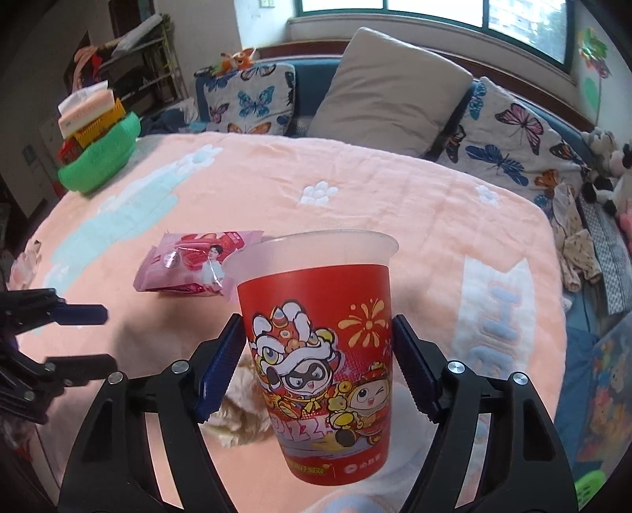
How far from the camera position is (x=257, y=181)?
1.010ft

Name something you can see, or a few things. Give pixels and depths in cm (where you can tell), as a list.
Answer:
- red paper cup [320,351]: 8.4 cm
- green basket [100,157]

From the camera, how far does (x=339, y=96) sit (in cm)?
81.3

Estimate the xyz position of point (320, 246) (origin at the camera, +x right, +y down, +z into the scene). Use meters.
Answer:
(0.001, -0.003, 0.091)

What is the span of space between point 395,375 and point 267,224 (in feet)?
0.631

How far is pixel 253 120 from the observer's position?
99.5cm

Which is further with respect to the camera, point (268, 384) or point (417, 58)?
point (417, 58)

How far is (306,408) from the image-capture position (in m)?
0.081

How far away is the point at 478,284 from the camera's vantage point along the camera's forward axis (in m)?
0.193

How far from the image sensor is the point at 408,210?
0.830 ft

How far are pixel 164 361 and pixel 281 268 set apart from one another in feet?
0.557

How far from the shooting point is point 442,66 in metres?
0.589

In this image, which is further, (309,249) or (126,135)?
(126,135)

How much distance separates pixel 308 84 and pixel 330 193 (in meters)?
0.946

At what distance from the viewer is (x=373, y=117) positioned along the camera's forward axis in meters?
0.763

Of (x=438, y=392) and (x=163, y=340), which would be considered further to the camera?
(x=163, y=340)

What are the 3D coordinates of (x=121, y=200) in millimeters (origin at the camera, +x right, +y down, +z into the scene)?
(-373, -102, 344)

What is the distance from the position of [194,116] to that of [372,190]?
1583mm
